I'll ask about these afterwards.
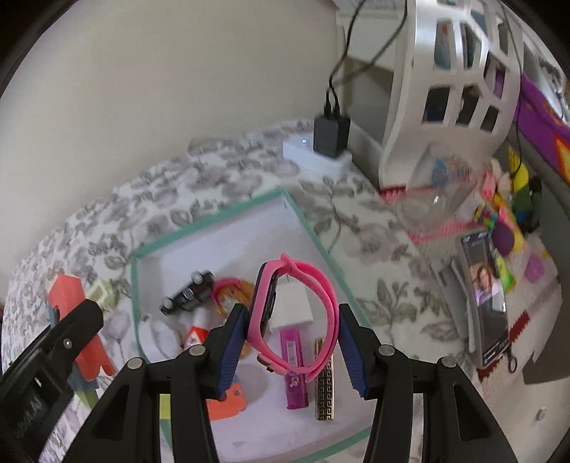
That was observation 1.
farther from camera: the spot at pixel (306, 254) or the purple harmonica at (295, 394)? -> spot at pixel (306, 254)
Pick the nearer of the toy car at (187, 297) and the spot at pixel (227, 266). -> toy car at (187, 297)
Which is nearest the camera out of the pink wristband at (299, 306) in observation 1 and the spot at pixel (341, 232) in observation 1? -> pink wristband at (299, 306) in observation 1
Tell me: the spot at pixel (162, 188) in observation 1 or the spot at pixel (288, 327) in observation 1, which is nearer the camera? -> spot at pixel (288, 327) in observation 1
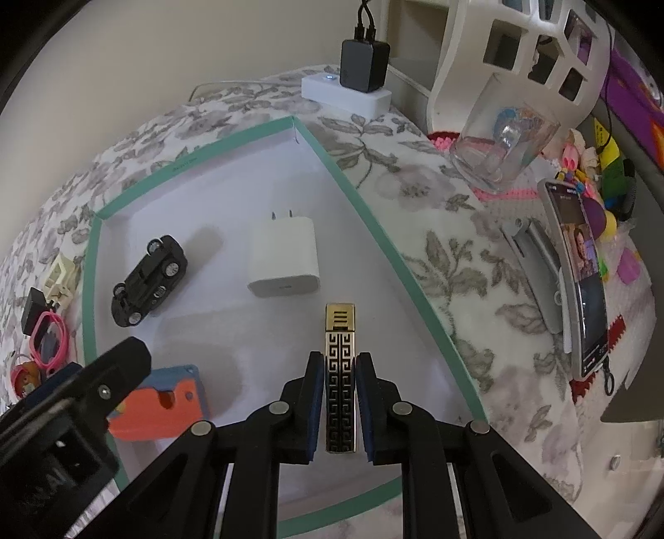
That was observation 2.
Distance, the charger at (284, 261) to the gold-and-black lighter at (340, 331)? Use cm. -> 5.0
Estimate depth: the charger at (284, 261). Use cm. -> 14.1
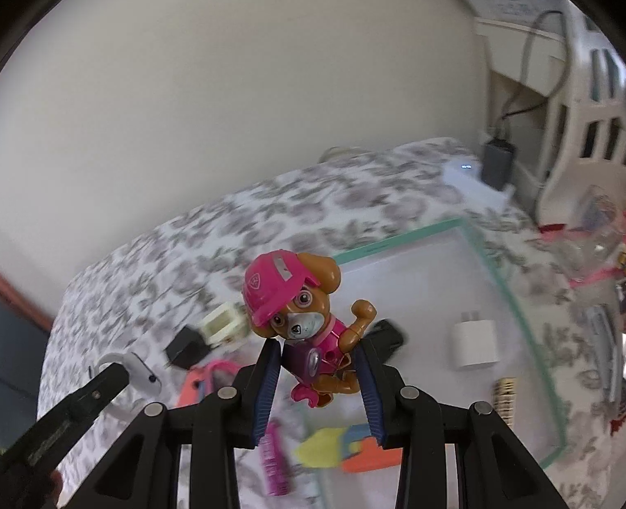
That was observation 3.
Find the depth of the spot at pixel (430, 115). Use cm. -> 42.9
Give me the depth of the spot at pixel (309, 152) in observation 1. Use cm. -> 32.6
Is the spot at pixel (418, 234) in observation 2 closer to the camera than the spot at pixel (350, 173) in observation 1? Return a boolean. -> true
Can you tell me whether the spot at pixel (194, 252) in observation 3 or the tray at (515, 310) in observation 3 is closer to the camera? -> tray at (515, 310) in observation 3
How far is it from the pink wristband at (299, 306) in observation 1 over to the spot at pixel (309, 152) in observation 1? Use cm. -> 24.4
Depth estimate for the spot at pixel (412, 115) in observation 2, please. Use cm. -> 34.1
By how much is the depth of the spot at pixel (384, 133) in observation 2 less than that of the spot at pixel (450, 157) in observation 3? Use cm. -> 15.7
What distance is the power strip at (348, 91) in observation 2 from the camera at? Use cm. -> 23.2
